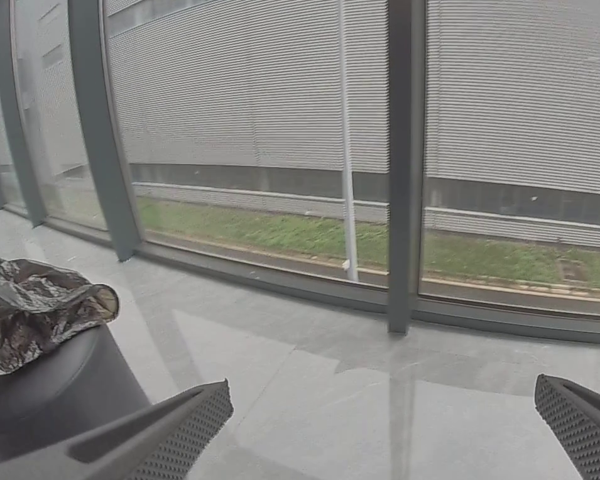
**Question:** Estimate depth: the spot at x=457, y=317. (in cm) No need to be exact.
**Answer:** 90 cm.

**Question:** Estimate depth: the spot at x=257, y=247. (in cm) No need to be exact.
**Answer:** 129 cm.

**Question:** Estimate depth: the spot at x=107, y=253. (in cm) No need to be exact.
**Answer:** 163 cm.

**Question:** Estimate depth: the spot at x=149, y=345. (in cm) No need to be exact.
**Answer:** 101 cm.

**Question:** Estimate depth: the spot at x=297, y=192. (in cm) No need to be exact.
**Answer:** 109 cm.

**Question:** Estimate depth: the spot at x=467, y=0. (in cm) No need to be exact.
**Answer:** 60 cm.

**Question:** How long would a straight line from the spot at x=149, y=345 to the spot at x=107, y=253 be? (in cm) No need to be exact.
**Answer:** 84 cm.

**Question:** What's the depth of the spot at x=556, y=188 in this frame? (in cm) No need to be exact.
**Answer:** 67 cm.

